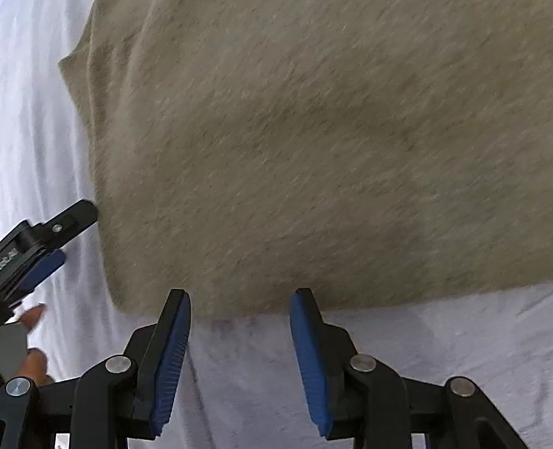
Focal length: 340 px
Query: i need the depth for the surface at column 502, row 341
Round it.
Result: The surface at column 502, row 341 sits about 4 in away.
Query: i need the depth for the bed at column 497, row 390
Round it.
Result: The bed at column 497, row 390 sits about 4 in away.
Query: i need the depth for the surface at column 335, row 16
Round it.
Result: The surface at column 335, row 16 sits about 5 in away.
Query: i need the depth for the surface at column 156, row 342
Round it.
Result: The surface at column 156, row 342 sits about 4 in away.
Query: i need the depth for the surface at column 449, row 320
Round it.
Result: The surface at column 449, row 320 sits about 4 in away.
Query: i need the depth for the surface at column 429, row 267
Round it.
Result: The surface at column 429, row 267 sits about 5 in away.
